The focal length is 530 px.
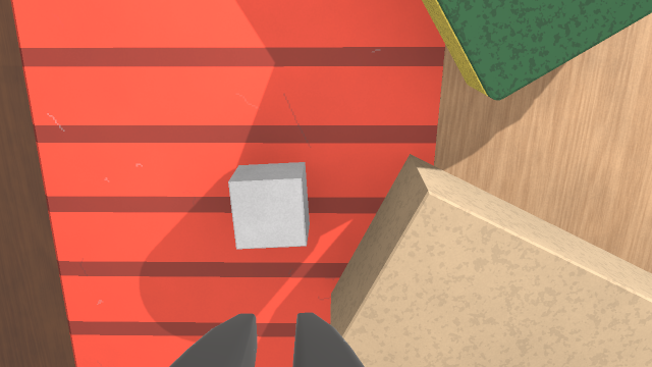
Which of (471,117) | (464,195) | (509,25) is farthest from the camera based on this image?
(471,117)

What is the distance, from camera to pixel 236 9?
0.216 meters

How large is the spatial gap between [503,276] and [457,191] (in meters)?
0.037

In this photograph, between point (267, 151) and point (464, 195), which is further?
point (267, 151)

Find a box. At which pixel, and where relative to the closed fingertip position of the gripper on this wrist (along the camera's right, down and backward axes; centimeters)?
[485, 285], offset (7.1, 0.3, -6.8)

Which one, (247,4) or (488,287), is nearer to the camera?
(488,287)

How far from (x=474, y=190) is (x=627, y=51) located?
84mm

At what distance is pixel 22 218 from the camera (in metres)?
1.201

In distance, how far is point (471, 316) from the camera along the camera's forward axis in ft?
0.652

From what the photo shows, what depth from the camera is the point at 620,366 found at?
0.204 m

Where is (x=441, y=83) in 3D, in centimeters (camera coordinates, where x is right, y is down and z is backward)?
(4.9, -4.2, -22.3)

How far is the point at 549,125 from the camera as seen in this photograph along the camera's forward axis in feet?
0.747

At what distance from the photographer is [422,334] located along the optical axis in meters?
0.202

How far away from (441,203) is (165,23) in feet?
0.438

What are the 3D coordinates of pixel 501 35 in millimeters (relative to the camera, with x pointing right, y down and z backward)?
(59, -50, -179)

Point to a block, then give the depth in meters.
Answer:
(270, 205), 0.215 meters

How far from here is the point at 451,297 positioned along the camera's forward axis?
0.645ft

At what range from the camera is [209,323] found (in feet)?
0.860
